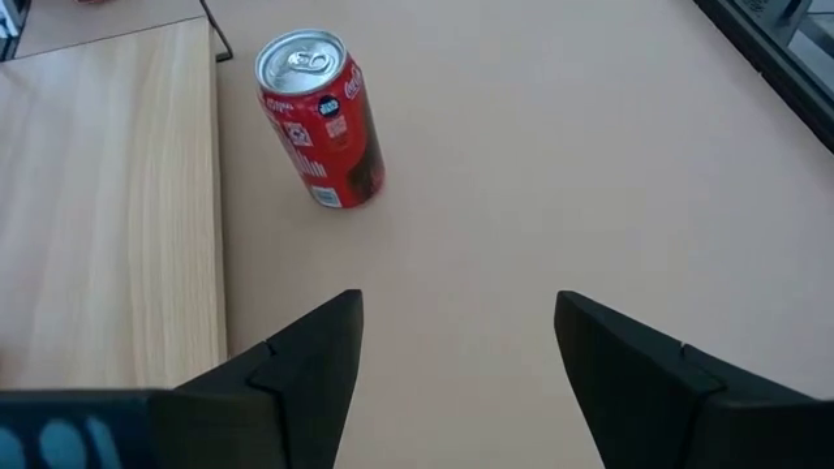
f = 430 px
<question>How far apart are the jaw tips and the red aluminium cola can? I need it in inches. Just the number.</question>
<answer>6.8</answer>
